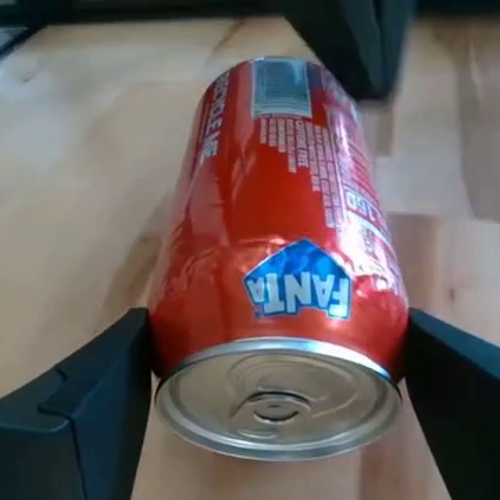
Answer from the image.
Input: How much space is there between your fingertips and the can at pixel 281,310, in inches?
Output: 1.1 inches
